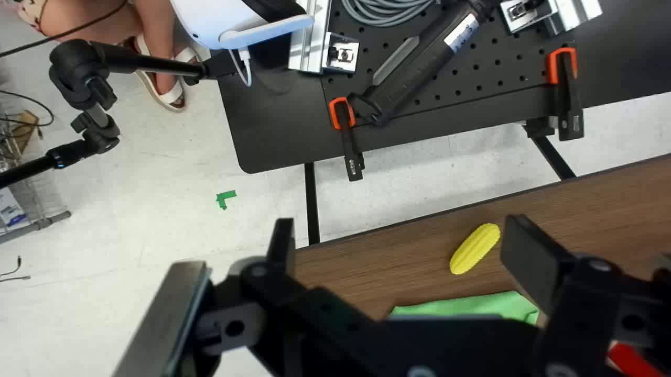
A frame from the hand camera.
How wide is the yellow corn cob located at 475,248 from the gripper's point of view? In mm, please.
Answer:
About 40 mm
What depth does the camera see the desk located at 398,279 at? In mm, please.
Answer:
About 617 mm
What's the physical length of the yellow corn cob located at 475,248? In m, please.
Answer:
About 0.102 m
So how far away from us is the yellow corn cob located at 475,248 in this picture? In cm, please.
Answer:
About 58.7 cm
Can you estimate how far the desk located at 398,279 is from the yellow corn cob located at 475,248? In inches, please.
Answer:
About 5.1 in
